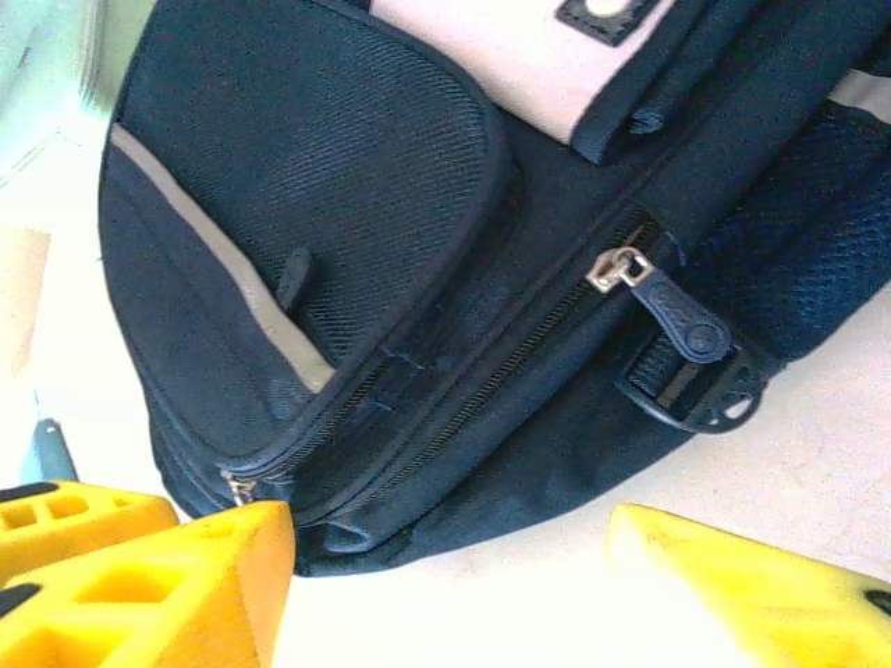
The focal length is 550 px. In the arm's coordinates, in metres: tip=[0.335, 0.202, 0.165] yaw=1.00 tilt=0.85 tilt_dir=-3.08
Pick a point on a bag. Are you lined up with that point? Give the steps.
Bag: pixel (407, 320)
Going straight down, the gripper lands at: (630, 486)
Error right in the image: about -0.038 m
Error up in the image: about 0.048 m
Image right, in the arm's axes = (cos(yaw), sin(yaw)) = (cos(1.00), sin(1.00)) = (0.540, 0.841)
Image up, in the arm's axes = (-sin(yaw), cos(yaw)) = (-0.841, 0.540)
Move = error right * image right + error up * image up = -0.038 * (0.540, 0.841) + 0.048 * (-0.841, 0.540) = (-0.061, -0.006) m
New position = tip + move = (0.335, 0.202) + (-0.061, -0.006) = (0.274, 0.196) m
Length of the move = sqrt((-0.061)^2 + (-0.006)^2) = 0.061 m
Lined up (within 0.02 m)? 0.061 >= 0.02, so no
